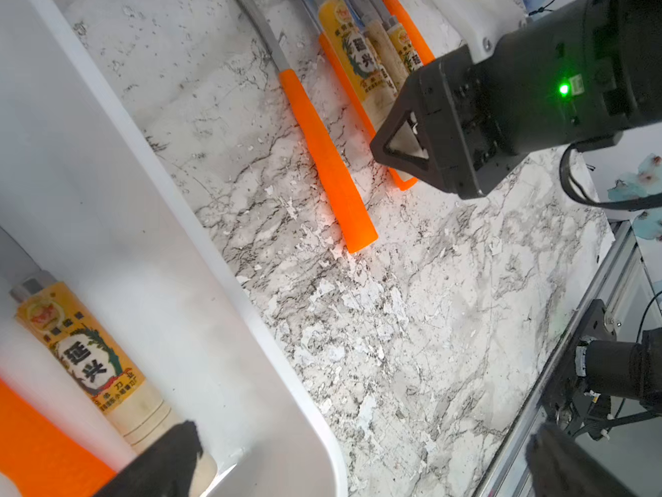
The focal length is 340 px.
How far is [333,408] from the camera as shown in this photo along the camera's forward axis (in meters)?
0.264

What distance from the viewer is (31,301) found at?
0.566ft

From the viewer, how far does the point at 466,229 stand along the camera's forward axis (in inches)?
14.34

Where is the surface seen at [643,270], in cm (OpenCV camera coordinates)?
(58.2, 3.8, 58.5)

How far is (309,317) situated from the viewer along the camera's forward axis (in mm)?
263

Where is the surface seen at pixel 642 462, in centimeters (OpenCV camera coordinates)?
(48.3, 31.0, 48.9)

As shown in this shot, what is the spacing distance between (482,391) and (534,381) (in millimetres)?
100

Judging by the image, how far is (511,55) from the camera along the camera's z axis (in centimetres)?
14.0

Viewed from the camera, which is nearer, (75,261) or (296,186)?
(75,261)

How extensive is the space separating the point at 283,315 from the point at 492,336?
0.246m

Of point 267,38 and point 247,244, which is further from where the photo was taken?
point 267,38

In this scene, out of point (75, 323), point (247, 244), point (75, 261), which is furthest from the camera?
point (247, 244)

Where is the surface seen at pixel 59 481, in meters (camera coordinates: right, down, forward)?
(-0.127, 0.103, 0.170)

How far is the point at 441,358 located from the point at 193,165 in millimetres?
268

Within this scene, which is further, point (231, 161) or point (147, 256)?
point (231, 161)

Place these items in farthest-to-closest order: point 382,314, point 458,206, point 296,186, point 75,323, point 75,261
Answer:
1. point 458,206
2. point 382,314
3. point 296,186
4. point 75,261
5. point 75,323

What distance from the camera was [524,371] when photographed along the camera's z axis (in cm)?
38.7

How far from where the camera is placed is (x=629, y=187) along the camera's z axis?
0.560 meters

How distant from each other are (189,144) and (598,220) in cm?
61.5

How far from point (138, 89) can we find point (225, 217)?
91 mm

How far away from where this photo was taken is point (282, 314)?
0.253m

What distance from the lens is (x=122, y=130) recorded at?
0.149m

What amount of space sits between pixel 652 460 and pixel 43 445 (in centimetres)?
76.7
